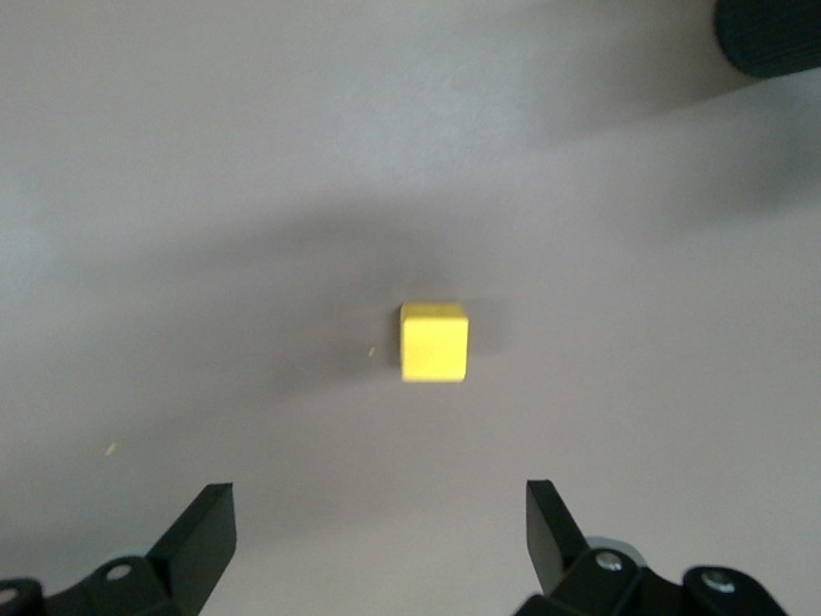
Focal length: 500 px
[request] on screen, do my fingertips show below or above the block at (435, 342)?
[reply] The fingertips appear below the block at (435, 342) in the picture.
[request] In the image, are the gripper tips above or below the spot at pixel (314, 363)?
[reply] In the image, the gripper tips are below the spot at pixel (314, 363).
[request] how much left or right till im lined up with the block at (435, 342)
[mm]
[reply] Estimate: 30 mm right.
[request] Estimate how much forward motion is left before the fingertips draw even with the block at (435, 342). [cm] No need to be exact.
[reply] It's 23 cm.
